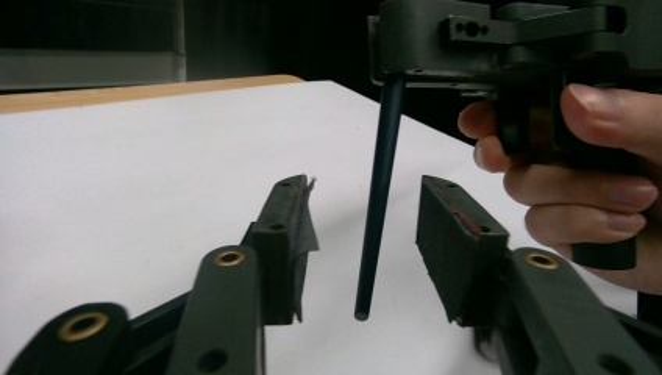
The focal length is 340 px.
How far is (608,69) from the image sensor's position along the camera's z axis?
11.7 cm

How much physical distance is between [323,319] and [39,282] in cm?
15.4

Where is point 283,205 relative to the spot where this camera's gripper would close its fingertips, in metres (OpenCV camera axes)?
(-0.021, -0.003, -0.030)

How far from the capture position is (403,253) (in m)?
0.260

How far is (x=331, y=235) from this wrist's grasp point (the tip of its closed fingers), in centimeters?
15.0

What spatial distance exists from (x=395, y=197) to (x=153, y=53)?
1676 mm

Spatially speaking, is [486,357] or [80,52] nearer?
[486,357]

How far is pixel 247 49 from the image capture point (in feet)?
6.837

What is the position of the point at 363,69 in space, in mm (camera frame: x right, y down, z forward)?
(131, -500, 1426)

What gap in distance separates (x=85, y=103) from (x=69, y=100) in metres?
0.017

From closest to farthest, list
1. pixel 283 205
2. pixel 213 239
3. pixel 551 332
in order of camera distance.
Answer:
pixel 551 332
pixel 283 205
pixel 213 239

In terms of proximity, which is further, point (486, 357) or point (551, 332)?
point (486, 357)

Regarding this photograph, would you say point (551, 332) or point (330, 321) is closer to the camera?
point (551, 332)

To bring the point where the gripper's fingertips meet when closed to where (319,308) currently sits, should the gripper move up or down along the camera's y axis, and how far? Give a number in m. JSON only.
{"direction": "down", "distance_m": 0.064}

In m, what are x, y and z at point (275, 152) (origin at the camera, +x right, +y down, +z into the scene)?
(-0.058, -0.037, 0.353)

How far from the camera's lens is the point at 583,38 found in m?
0.105

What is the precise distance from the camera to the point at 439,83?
0.428 feet

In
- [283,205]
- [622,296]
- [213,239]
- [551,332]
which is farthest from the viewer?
[622,296]

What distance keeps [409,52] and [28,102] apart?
44.3cm

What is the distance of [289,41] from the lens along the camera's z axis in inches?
55.77

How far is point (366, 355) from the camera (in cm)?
18.3

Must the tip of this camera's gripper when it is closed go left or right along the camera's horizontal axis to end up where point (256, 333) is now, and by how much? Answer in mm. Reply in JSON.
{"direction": "left", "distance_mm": 21}

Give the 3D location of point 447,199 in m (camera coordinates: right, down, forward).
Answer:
(0.029, 0.003, 0.086)

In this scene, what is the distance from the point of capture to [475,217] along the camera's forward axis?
0.253 ft

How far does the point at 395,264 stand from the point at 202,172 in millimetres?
180

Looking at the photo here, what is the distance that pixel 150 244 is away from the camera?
0.216m

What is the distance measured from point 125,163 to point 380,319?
0.785 ft
